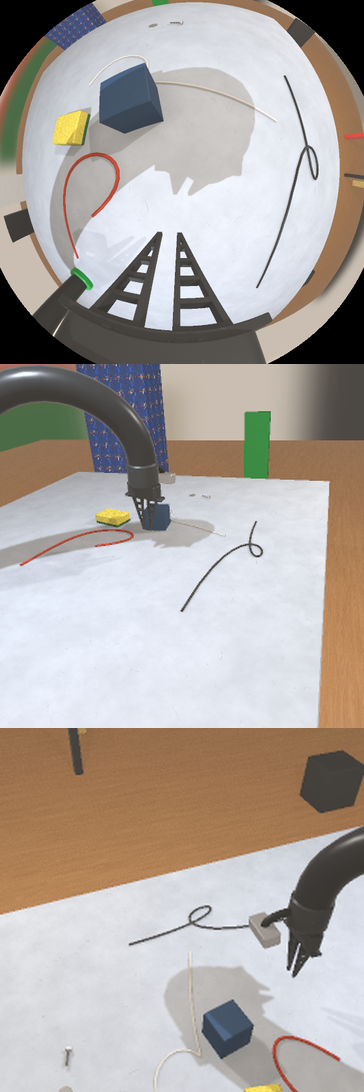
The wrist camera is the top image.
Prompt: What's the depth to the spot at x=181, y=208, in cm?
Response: I'd estimate 16.9 cm.

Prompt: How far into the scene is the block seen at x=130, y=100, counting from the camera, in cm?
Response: Depth: 9.7 cm.

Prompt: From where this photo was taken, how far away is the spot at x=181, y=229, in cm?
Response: I'd say 17.3 cm.

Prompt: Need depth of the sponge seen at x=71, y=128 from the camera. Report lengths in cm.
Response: The depth is 13.9 cm.

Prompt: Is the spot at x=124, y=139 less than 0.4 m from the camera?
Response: yes

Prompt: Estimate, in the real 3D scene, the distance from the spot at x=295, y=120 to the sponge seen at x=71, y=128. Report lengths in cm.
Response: Roughly 38.6 cm.

